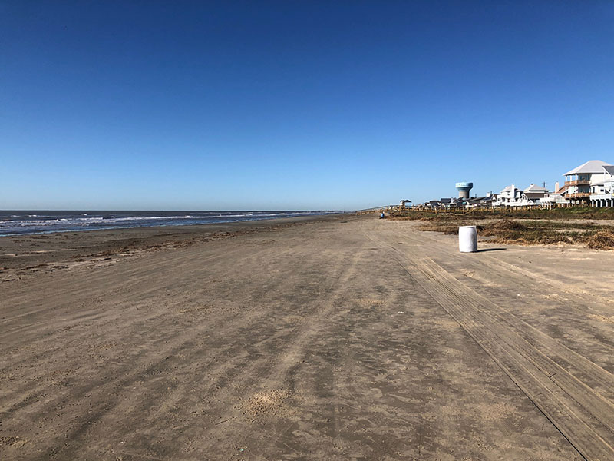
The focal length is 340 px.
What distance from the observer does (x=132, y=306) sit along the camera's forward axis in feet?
21.5

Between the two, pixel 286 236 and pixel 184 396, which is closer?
pixel 184 396

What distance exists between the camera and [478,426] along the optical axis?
2.76m

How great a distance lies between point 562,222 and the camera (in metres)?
28.8

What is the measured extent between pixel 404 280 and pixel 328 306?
305 cm

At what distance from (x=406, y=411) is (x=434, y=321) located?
8.86ft

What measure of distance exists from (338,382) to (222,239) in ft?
62.4

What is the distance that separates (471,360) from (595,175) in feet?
249

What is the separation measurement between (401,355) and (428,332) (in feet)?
3.23

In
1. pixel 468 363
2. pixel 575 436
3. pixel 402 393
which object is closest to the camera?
pixel 575 436

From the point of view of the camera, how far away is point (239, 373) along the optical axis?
3.76 metres

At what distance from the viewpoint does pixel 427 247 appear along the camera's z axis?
1491 centimetres

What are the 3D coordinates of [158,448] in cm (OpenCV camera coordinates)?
(-114, 167, 260)

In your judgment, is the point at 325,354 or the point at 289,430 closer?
the point at 289,430

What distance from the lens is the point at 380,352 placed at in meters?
4.30

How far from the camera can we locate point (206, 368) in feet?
12.8

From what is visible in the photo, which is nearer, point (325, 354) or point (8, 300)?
point (325, 354)

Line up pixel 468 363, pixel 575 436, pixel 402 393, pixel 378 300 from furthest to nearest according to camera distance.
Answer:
pixel 378 300
pixel 468 363
pixel 402 393
pixel 575 436

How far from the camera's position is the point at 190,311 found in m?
6.20

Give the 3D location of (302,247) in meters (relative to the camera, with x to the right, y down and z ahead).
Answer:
(-0.23, 0.81, 15.83)

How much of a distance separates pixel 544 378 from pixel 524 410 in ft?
2.58

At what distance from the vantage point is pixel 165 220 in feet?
185

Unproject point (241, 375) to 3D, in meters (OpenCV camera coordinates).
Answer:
(-0.72, 1.59, 3.73)
